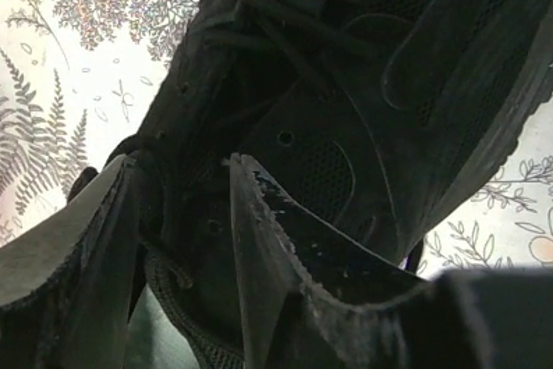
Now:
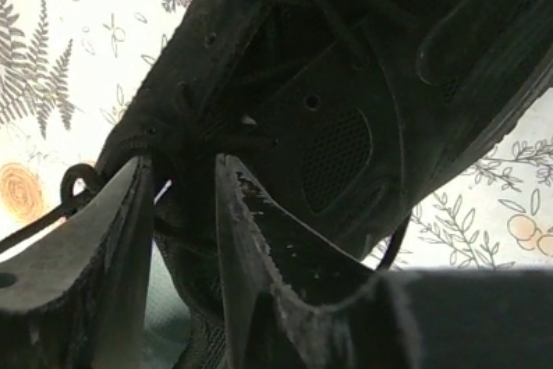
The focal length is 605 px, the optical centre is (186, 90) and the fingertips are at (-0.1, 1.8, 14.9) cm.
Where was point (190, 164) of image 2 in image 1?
[179, 206]
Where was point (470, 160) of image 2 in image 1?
[474, 185]
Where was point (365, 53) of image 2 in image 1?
[329, 86]
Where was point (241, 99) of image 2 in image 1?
[218, 142]
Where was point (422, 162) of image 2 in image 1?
[410, 188]
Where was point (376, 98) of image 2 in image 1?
[349, 128]
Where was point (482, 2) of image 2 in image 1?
[437, 23]
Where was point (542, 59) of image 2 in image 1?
[519, 73]
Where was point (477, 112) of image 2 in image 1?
[459, 132]
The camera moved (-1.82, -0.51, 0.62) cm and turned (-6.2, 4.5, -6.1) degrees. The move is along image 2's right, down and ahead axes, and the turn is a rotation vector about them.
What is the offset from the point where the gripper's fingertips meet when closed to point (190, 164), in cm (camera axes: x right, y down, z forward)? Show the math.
Same point in image 1: (179, 206)
Lens distortion: small
Corrected for the turn = (179, 206) rotated by (6.2, -4.5, 6.1) degrees = (123, 136)
Shift in x = 123 - 190 = -67 px
Pixels from centre = 123 - 186 = -63 px
Depth = (focal length * move right - pixels from centre * move ahead) / shift = (605 * (-1.82) - (-63) * 0.62) / (-67) = (-1101.1 - (-39.06)) / (-67) = -1062.04 / (-67) = 15.9 cm
Right of the camera = (x - centre x) * depth / focal length = (190 - 186) * 15.9 / 605 = 0.1 cm
Down from the camera = (y - centre y) * depth / focal length = (164 - 90) * 15.9 / 605 = 1.9 cm
From the fingertips = (right, down, depth) - fingertips = (0.1, 1.9, 15.9) - (-0.1, 1.8, 14.9) = (0.2, 0.1, 1.0) cm
Between the fingers? yes
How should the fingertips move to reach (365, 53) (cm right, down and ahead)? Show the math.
Same point in image 1: (329, 86)
Lens distortion: small
Corrected for the turn = (329, 86) rotated by (6.2, -4.5, 6.1) degrees = (283, 33)
Shift in x = 283 - 365 = -82 px
Pixels from centre = 283 - 186 = 97 px
Depth = (focal length * move right - pixels from centre * move ahead) / shift = (605 * (-1.82) - 97 * 0.62) / (-82) = (-1101.1 - 60.14) / (-82) = -1161.24 / (-82) = 14.2 cm
Right of the camera = (x - centre x) * depth / focal length = (365 - 186) * 14.2 / 605 = 4.2 cm
Down from the camera = (y - centre y) * depth / focal length = (53 - 90) * 14.2 / 605 = -0.9 cm
From the fingertips = (right, down, depth) - fingertips = (4.2, -0.9, 14.2) - (-0.1, 1.8, 14.9) = (4.3, -2.7, -0.7) cm
Between the fingers? no
